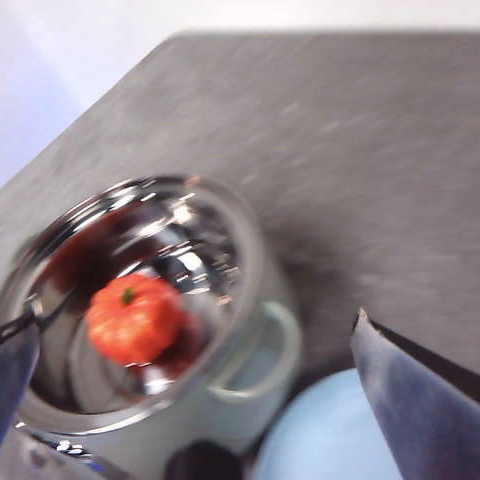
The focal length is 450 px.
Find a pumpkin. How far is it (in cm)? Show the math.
Position in the image: (134, 318)
Edges: (100, 353), (168, 285)
Span in the image = sqrt((168 - 100)**2 + (353 - 285)**2) = 96 px
Physical span ~ 8.0 cm
Depth = focal length * physical span / span in the image = 450 * 8.0 / 96 = 37.5 cm
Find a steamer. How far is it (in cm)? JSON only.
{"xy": [169, 191], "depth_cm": 41.4}
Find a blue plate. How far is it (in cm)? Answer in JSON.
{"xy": [330, 430], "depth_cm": 5.6}
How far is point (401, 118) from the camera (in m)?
0.538
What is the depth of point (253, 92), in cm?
70.0
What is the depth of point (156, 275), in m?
0.464
